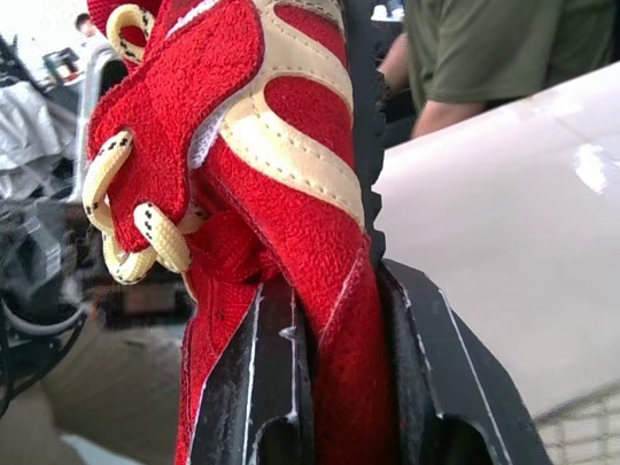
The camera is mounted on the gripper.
Now determine: the spot at pixel (309, 362) or the spot at pixel (194, 47), which is farther from the camera? Tell me briefly. The spot at pixel (194, 47), I'd say.
How far off is the spot at pixel (348, 379) from whoever took this picture? In millimetres, please. Tell me briefly. Around 66 millimetres.
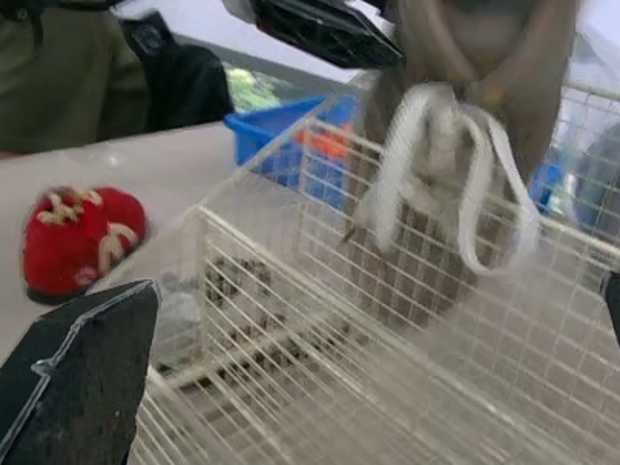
Now determine: the spot at pixel (194, 384) or the spot at pixel (118, 355), which is farther from the camera? Tell me briefly. The spot at pixel (194, 384), I'd say.
How far off is the spot at pixel (327, 459) from whoever took this picture? In millimetres, please. Tell me briefly. Around 335 millimetres.
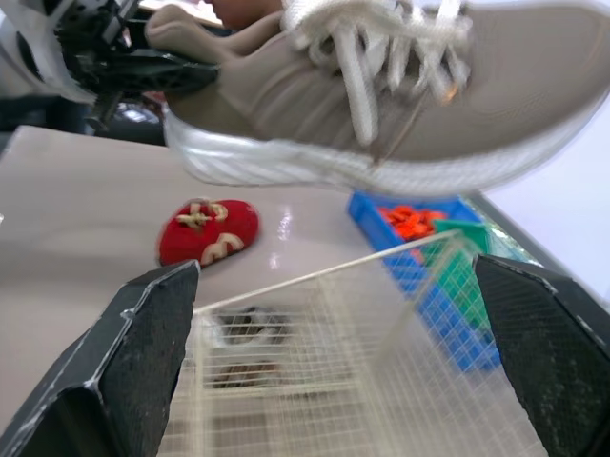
Now determine: the spot at pixel (113, 90) or the spot at pixel (530, 297), which is farther from the camera? Tell me briefly. The spot at pixel (113, 90), I'd say.
How far off is the spot at pixel (172, 60) from whoever took this picture? In millimetres, please. Tell me briefly. Around 198 millimetres.
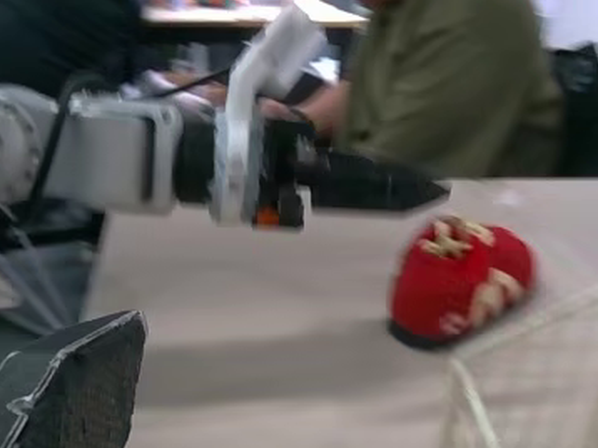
Now determine: the spot at pixel (7, 136) or the spot at pixel (458, 333), which is farther from the camera? Tell me briefly. The spot at pixel (458, 333), I'd say.
How far off is the spot at pixel (354, 176) from whoever took this picture? In millimetres, please. Tell me briefly. Around 367 millimetres.
